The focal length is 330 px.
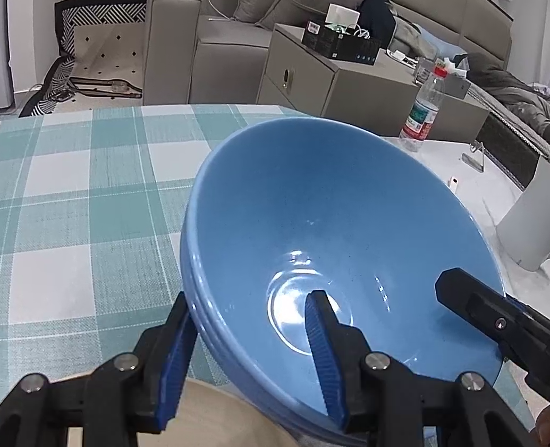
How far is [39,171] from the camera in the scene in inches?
11.50

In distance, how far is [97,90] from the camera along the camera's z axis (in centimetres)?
131.3

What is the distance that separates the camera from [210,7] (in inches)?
56.95

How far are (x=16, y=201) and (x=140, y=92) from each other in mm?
1305

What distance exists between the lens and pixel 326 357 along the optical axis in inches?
3.61

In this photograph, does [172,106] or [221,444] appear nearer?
[221,444]

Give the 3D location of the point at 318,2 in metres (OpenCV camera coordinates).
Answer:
(0.214, -1.005, 1.239)

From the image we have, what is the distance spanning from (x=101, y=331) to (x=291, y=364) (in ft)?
0.47

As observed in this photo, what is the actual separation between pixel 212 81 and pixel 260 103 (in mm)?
260

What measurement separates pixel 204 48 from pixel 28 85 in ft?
2.81

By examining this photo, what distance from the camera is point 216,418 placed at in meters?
0.17

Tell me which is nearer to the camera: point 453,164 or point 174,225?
point 174,225

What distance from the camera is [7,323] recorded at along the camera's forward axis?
0.581 feet

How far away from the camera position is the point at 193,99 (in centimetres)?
123.4

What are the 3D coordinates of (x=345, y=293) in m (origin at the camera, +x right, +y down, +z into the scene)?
(0.045, 0.045, 0.204)

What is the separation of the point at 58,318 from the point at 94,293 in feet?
0.12

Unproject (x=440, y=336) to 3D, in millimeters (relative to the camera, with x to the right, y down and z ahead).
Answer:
(95, 64, 161)

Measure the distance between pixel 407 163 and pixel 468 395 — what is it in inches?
6.21

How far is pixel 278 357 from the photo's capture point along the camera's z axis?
0.16 metres

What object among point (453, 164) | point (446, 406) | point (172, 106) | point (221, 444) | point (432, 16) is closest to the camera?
point (446, 406)

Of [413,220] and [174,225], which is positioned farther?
[174,225]

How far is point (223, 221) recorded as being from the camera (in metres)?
0.15

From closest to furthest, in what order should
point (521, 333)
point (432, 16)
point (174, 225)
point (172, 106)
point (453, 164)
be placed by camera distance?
point (521, 333) < point (174, 225) < point (172, 106) < point (453, 164) < point (432, 16)
